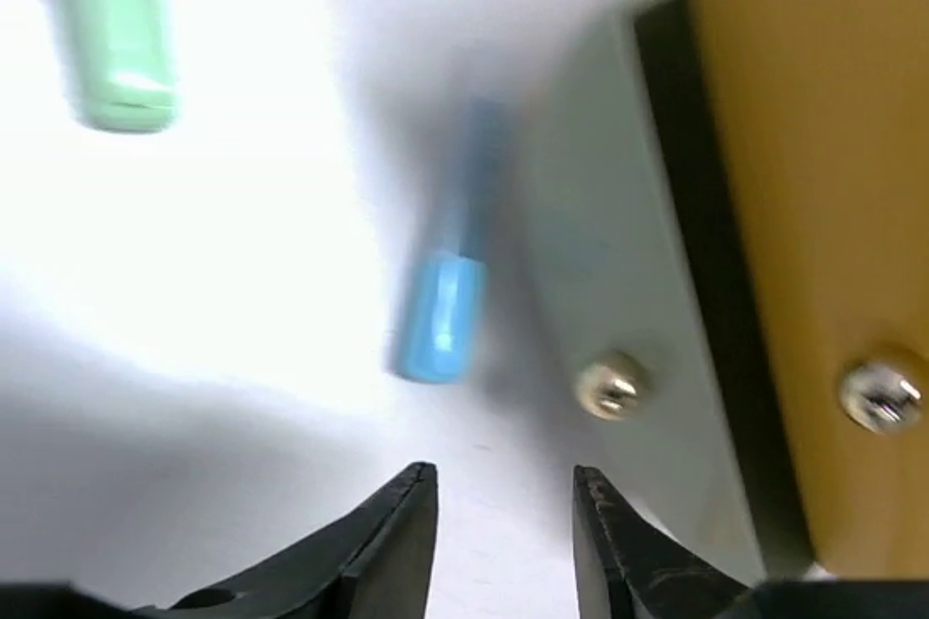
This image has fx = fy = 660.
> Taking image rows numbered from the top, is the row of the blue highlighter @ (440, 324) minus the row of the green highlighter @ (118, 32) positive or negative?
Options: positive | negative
positive
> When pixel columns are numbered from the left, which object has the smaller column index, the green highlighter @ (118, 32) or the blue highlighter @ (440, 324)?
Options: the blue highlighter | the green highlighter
the green highlighter
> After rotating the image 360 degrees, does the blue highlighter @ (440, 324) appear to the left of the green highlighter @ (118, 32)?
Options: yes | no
no
